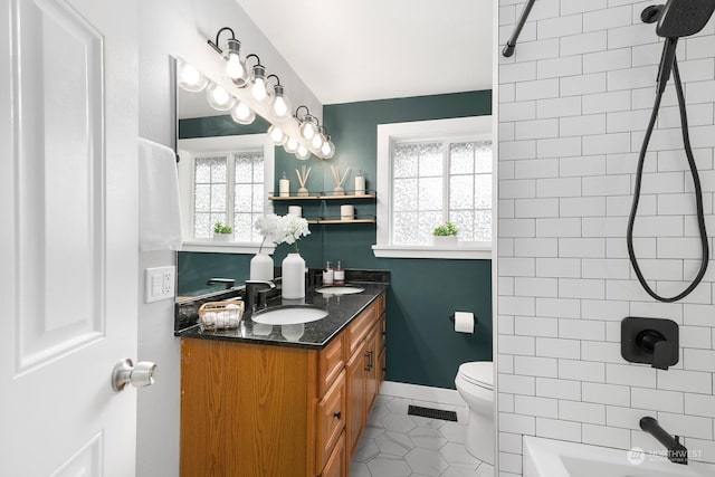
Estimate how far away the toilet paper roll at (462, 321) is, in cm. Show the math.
Edges: (464, 311), (464, 333)
Real size ≈ 16.5 cm
Size in pixels = 333 - 311 = 22 px
Focal length ≈ 330 px
Depth = focal length · real size / size in pixels = 330 · 16.5 / 22 = 247.5 cm
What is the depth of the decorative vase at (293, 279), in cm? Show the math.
Edges: (293, 252), (293, 299)
Real size ≈ 29.4 cm
Size in pixels = 299 - 252 = 47 px
Depth = focal length · real size / size in pixels = 330 · 29.4 / 47 = 206.4 cm
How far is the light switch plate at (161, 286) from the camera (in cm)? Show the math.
Edges: (159, 266), (159, 301)
Real size ≈ 12.6 cm
Size in pixels = 301 - 266 = 35 px
Depth = focal length · real size / size in pixels = 330 · 12.6 / 35 = 118.8 cm
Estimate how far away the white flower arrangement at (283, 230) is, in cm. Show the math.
Edges: (258, 218), (308, 235)
Real size ≈ 31.8 cm
Size in pixels = √((308 - 258)² + (235 - 218)²) = 53 px
Depth = focal length · real size / size in pixels = 330 · 31.8 / 53 = 198.0 cm
